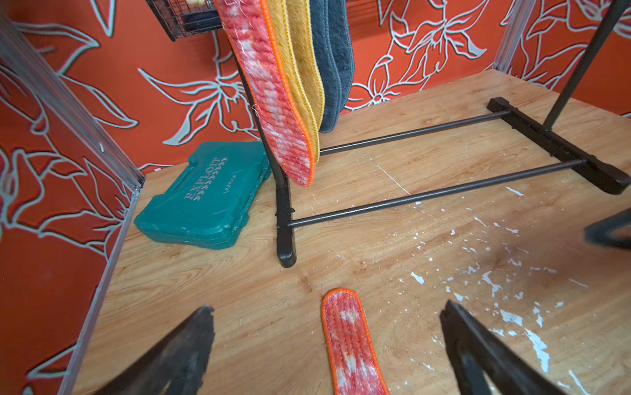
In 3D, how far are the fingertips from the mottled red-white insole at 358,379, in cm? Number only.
21.9

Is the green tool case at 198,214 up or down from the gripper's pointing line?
down

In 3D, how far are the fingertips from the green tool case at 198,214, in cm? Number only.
35.6

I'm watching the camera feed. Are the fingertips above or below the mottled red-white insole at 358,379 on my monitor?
above

